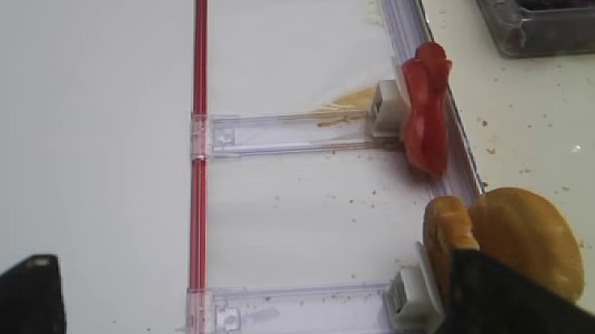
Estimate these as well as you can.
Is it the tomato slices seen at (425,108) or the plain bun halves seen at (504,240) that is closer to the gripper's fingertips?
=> the plain bun halves
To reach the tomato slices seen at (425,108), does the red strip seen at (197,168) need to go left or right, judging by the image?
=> right
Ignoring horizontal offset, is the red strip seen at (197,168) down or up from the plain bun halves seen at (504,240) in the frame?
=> up
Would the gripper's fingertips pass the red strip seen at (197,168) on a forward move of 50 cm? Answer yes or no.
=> yes
